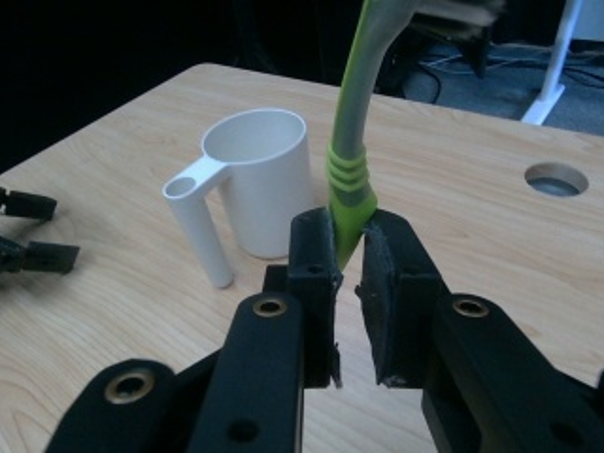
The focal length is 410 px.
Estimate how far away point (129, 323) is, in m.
0.305
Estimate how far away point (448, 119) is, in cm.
45.1
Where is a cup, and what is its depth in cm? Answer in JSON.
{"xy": [251, 165], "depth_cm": 26.5}
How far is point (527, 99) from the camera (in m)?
1.586
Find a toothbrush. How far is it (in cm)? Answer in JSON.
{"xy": [384, 23], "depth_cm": 7.4}
